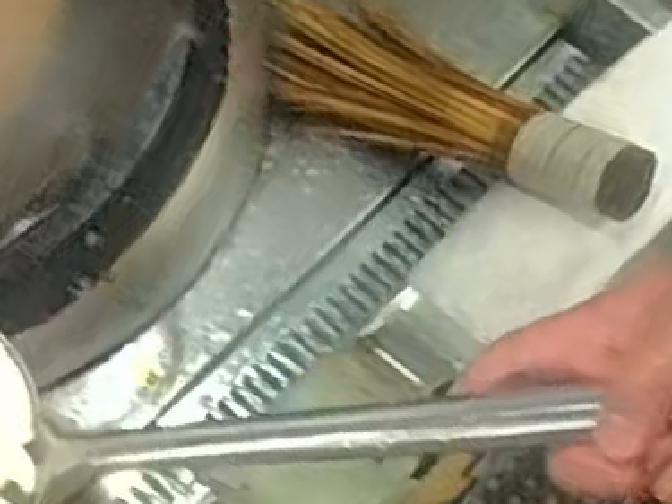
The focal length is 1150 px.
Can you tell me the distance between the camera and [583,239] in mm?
733

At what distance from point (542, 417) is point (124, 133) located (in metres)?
0.377

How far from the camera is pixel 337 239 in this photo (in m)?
0.803

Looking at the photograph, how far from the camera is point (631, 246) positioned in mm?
733

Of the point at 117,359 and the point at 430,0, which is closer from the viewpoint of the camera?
the point at 117,359

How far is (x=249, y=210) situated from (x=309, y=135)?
6.8 centimetres

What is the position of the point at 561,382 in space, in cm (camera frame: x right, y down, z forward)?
(8.5, 4.9, 43.5)

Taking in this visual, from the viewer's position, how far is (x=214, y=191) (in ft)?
2.657

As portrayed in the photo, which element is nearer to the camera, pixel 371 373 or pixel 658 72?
pixel 371 373

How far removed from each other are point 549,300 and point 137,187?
0.267 m

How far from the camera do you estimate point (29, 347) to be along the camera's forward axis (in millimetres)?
785

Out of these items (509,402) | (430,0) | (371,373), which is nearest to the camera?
(509,402)

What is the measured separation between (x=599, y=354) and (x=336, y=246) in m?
0.384

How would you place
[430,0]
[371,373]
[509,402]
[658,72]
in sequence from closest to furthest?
[509,402], [371,373], [658,72], [430,0]

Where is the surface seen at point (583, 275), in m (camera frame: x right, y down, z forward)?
(0.154, 0.014, 0.721)

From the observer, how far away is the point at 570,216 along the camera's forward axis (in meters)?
0.739

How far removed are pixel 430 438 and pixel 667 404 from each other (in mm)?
95

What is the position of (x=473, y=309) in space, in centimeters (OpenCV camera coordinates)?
(8.5, 3.5, 71.3)

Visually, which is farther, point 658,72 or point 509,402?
point 658,72

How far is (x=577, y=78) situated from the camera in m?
0.859

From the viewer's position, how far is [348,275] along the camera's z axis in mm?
802

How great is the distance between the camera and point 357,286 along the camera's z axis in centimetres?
80.2

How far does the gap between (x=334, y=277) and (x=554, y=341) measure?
14.25 inches
